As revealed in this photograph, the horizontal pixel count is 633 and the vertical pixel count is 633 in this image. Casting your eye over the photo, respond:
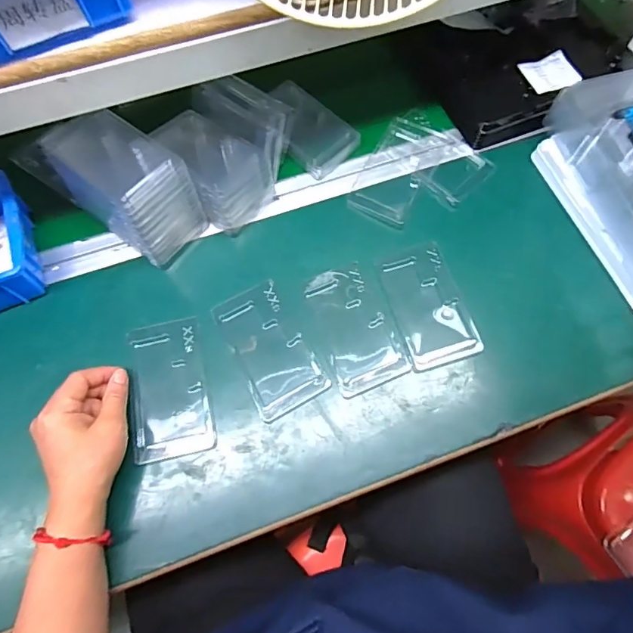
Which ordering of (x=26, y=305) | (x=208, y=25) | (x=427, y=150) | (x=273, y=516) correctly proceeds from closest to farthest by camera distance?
(x=208, y=25) → (x=273, y=516) → (x=26, y=305) → (x=427, y=150)

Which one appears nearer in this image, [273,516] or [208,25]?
[208,25]

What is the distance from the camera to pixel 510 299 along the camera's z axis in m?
0.498

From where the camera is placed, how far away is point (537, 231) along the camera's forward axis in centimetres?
52.0

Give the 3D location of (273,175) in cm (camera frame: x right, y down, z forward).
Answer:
(-4.8, -16.1, 52.9)

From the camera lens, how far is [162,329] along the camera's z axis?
48.9 centimetres

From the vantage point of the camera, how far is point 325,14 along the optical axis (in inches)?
12.80

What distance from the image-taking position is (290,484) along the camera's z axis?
45.7cm

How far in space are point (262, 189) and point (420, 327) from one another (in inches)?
8.93

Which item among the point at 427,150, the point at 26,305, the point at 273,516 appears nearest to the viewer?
the point at 273,516

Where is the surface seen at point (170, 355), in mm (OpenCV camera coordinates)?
(-143, 36, 483)

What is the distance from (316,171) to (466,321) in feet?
0.776

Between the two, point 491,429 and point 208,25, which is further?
point 491,429

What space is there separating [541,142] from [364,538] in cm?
49.8

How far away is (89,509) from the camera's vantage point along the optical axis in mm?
403

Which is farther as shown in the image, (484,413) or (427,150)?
(427,150)

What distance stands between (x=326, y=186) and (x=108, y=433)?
0.336 meters

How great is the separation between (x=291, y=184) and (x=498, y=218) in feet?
0.783

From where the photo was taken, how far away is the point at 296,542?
69.6 centimetres

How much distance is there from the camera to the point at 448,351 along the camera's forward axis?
48.7cm

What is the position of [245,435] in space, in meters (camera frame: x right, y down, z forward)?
(-0.066, 0.110, 0.469)

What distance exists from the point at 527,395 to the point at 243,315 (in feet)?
0.955

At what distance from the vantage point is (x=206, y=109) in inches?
20.70
